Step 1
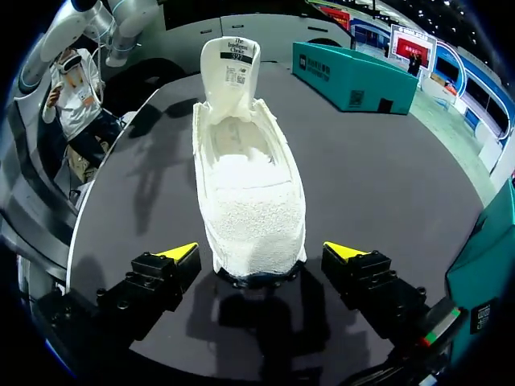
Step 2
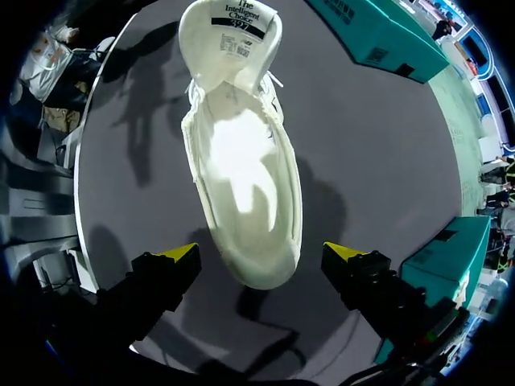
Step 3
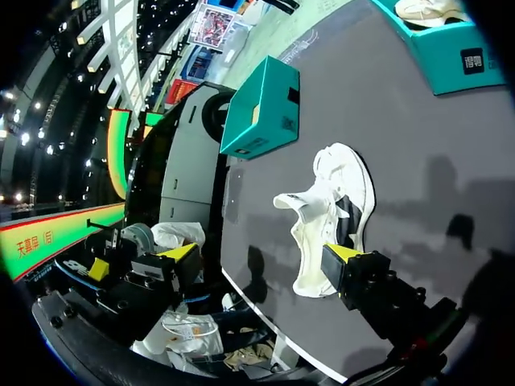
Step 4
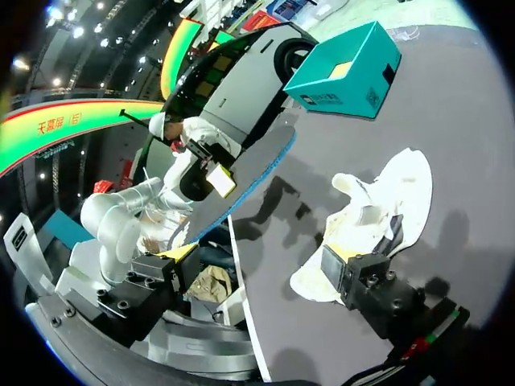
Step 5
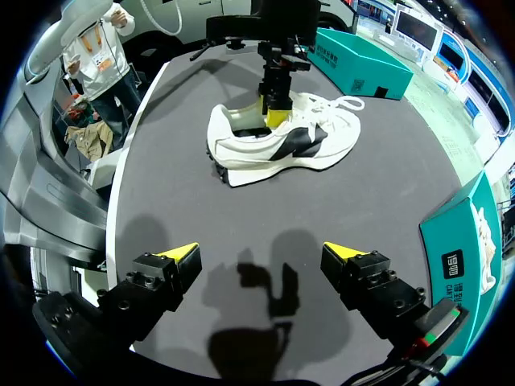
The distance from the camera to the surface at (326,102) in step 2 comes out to 0.23 meters.
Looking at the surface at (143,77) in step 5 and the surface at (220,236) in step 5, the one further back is the surface at (143,77) in step 5.
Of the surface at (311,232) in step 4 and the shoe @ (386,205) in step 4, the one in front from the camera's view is the shoe @ (386,205) in step 4.
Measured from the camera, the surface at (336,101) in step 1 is 0.35 meters away.
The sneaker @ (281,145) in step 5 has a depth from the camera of 0.23 meters.
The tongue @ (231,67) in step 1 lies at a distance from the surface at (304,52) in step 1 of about 0.45 meters.
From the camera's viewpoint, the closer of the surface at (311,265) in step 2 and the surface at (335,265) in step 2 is the surface at (335,265) in step 2.
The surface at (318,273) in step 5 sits 0.22 meters from the camera.
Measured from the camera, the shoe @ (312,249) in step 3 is 0.28 meters away.
